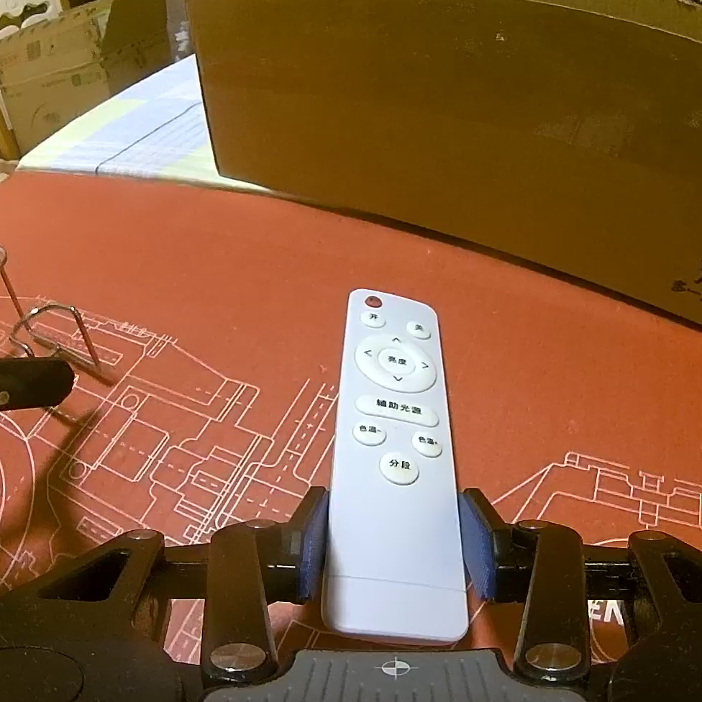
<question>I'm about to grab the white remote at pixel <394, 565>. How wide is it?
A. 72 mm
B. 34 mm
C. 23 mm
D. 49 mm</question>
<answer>B</answer>
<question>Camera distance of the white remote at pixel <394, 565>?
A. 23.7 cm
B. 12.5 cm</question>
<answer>B</answer>
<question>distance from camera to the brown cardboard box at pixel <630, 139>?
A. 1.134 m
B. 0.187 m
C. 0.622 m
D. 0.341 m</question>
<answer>B</answer>
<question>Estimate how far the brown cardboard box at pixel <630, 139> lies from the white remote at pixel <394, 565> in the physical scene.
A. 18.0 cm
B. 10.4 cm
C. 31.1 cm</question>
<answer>A</answer>
